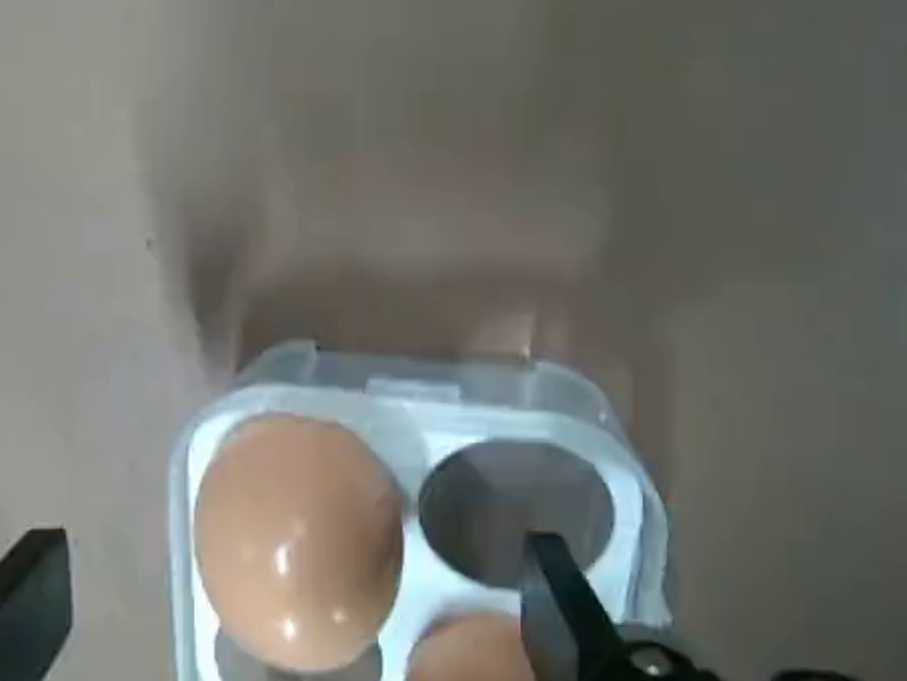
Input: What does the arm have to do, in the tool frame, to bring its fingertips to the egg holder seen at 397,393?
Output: right 20 mm, up 28 mm, forward 12 mm
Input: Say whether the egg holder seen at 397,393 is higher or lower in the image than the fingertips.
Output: higher
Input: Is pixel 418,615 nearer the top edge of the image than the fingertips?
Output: no
